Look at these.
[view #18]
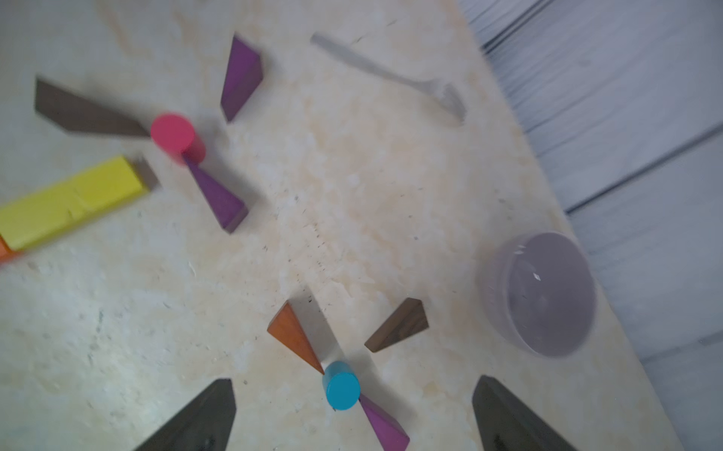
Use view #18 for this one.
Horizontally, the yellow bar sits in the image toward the left.
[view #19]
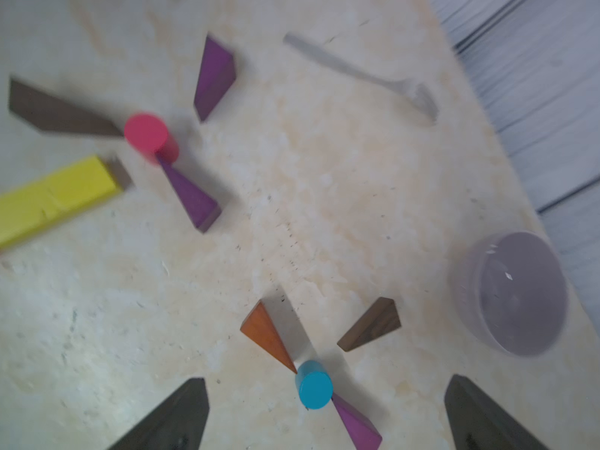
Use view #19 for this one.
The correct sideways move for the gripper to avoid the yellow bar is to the right.
